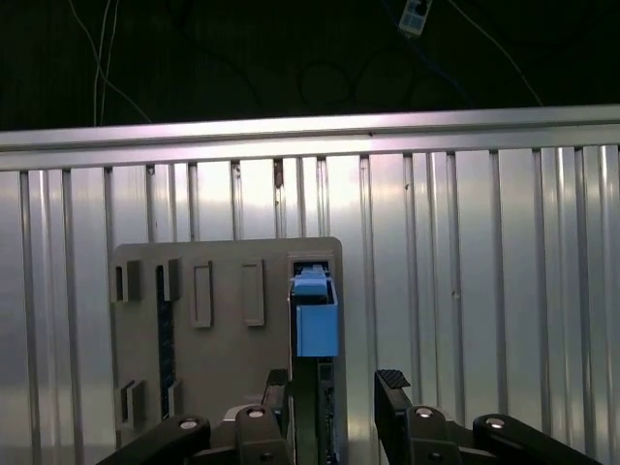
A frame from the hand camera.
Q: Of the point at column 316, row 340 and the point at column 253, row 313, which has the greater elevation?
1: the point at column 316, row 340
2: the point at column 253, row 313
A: 1
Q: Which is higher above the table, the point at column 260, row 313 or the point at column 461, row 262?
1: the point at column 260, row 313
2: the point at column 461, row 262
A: 1
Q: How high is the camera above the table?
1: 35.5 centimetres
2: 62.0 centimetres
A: 1
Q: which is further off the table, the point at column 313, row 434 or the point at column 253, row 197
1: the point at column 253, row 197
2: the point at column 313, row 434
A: 2
